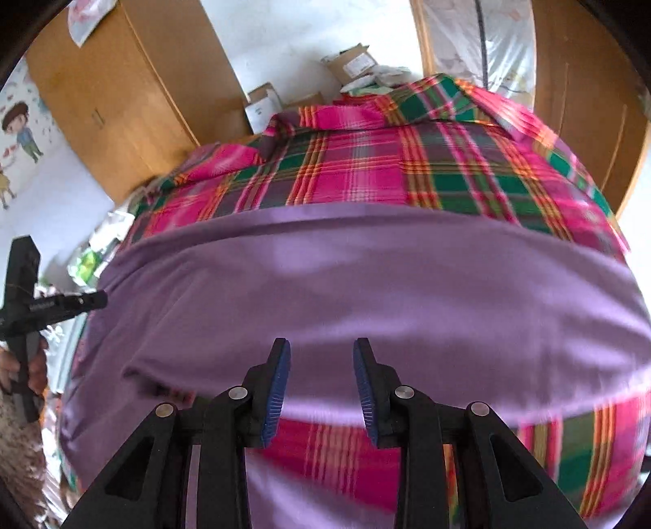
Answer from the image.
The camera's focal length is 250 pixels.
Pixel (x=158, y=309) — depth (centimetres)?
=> 22.5 cm
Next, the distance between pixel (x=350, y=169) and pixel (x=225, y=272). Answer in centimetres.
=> 17.9 cm
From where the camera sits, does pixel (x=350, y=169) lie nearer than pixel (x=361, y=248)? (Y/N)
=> N
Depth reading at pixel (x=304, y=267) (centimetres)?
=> 20.1 cm
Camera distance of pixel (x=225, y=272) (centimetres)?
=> 21.8 cm
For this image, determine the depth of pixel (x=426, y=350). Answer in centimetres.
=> 14.1 cm
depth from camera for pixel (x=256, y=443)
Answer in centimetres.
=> 6.2 cm
